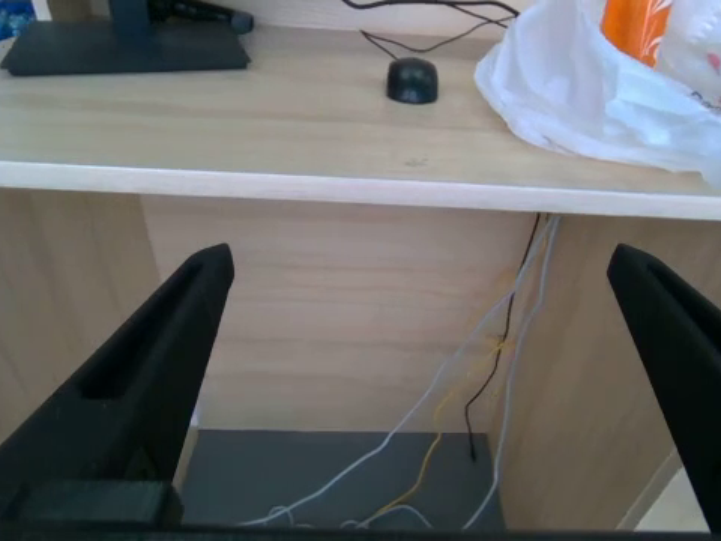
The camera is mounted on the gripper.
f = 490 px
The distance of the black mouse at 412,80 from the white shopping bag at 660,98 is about 23.5 cm.
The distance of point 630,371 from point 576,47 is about 45.0 cm.
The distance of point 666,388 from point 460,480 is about 117.0 cm.
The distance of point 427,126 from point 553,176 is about 12.3 cm.
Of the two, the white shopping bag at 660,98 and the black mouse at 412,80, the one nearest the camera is the white shopping bag.
